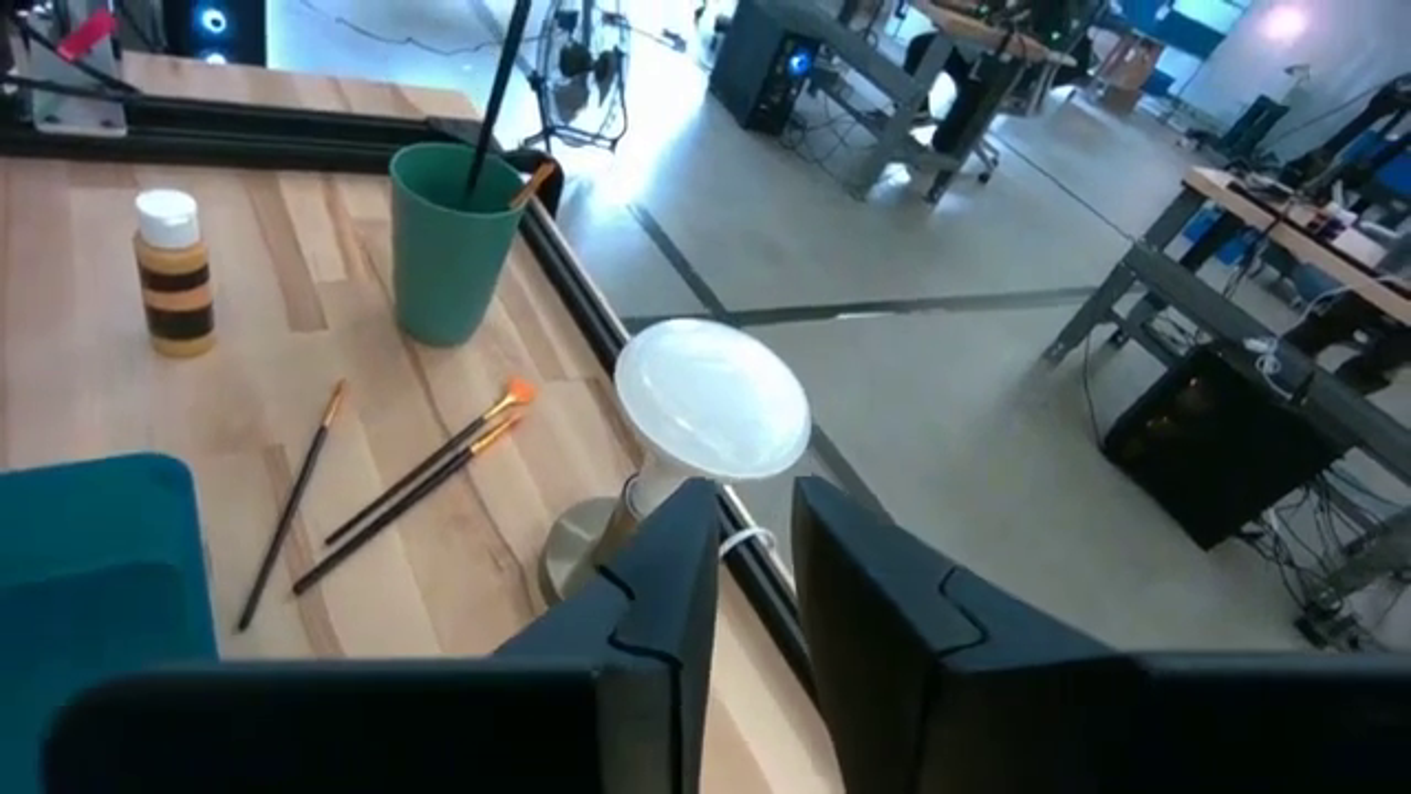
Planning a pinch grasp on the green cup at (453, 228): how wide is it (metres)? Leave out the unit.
0.075

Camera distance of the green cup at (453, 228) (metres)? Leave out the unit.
0.443

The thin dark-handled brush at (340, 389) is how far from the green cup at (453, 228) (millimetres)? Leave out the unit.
127

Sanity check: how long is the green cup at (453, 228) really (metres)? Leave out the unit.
0.136

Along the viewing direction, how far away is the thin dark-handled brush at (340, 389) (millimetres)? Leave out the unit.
459

